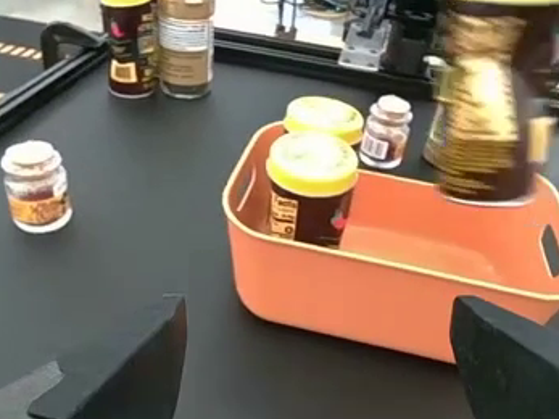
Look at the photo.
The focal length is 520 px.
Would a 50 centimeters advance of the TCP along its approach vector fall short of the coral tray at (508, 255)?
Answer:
no
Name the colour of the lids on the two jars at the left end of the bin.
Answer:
The lids are yellow.
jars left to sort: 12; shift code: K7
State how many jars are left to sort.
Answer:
12 jars
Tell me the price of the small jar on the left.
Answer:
I can't tell its price from the photo.
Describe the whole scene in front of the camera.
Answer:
A bin with jars in it sits on a dark surface, and a blurry jar appears above its right side. More jars and bottles stand around the bin, and two dark gripper fingers show at the bottom edge of the photo.
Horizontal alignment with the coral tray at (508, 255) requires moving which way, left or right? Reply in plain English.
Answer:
With the gripper as reference, the coral tray at (508, 255) sits to the right.
